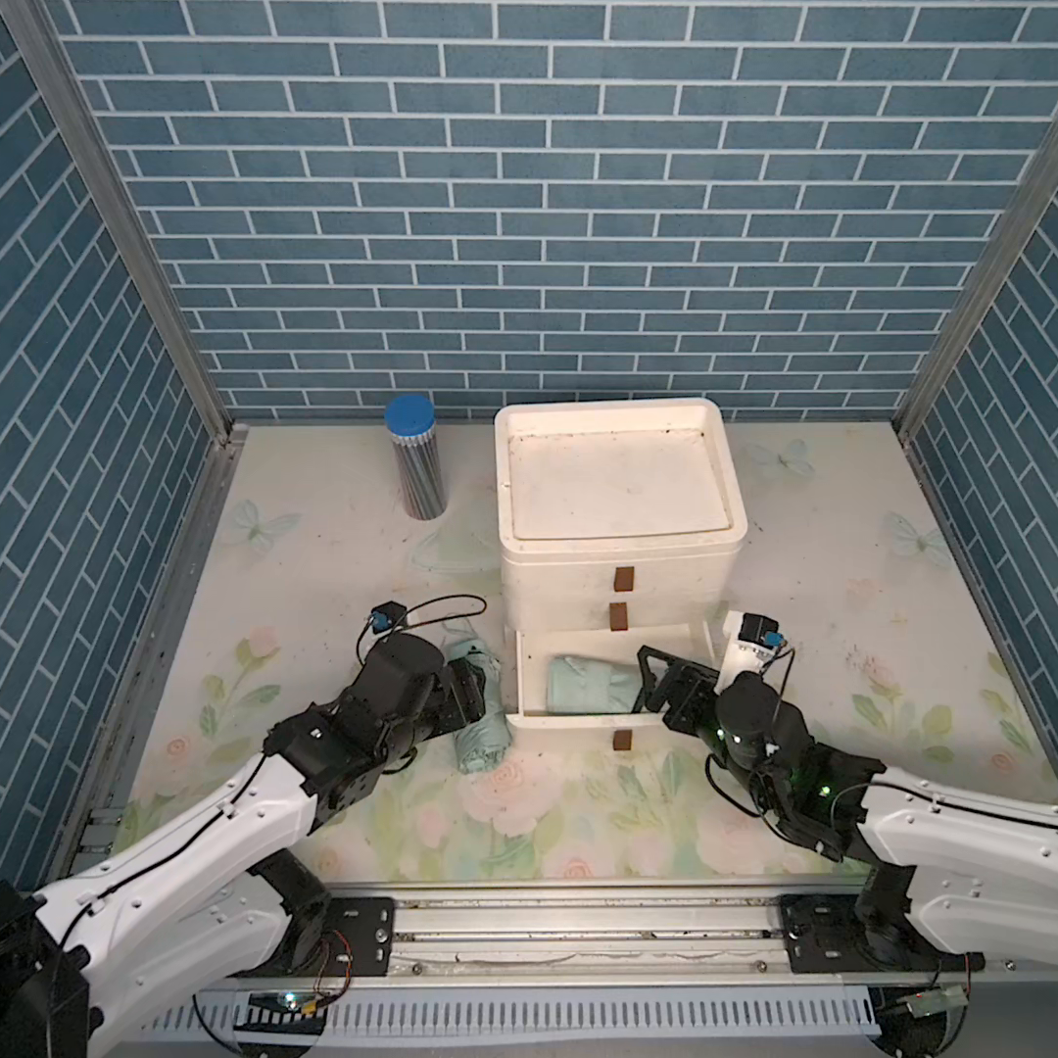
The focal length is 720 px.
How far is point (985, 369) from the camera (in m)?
1.075
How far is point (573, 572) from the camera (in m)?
0.806
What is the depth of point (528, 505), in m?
0.818
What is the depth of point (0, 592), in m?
0.757
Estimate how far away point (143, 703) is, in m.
0.937
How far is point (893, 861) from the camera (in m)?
0.590
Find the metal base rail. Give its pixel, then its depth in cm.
(445, 938), 76.7 cm
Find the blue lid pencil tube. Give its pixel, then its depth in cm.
(409, 419), 96.1 cm
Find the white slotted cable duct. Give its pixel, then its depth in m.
(769, 1013), 0.716 m
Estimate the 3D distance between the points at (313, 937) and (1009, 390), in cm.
108.9
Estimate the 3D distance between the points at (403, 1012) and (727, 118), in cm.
105.4
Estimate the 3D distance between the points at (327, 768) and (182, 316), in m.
0.801
